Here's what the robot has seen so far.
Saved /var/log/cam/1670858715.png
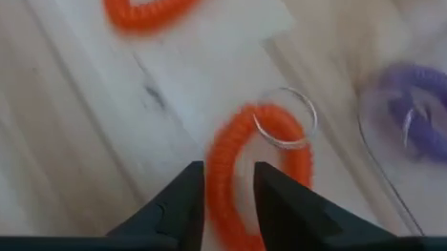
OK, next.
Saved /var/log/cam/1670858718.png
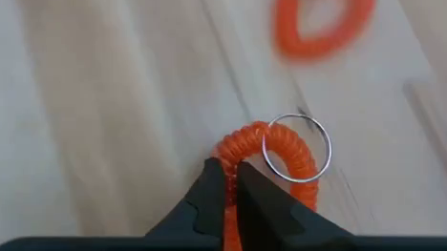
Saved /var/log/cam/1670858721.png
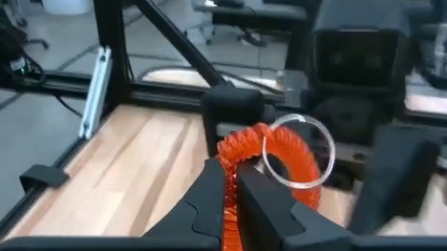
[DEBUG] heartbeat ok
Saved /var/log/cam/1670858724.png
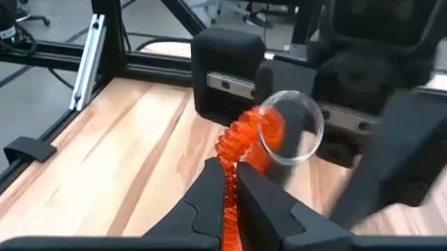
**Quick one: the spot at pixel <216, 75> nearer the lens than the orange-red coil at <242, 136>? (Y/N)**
N

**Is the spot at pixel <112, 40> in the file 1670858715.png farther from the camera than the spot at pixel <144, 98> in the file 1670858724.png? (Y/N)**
N

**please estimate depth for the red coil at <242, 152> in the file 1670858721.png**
11.7 cm

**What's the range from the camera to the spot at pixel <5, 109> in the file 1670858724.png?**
170.0 cm

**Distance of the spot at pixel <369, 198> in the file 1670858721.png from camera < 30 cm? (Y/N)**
Y

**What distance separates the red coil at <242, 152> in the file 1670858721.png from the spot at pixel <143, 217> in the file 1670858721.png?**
27.0 cm

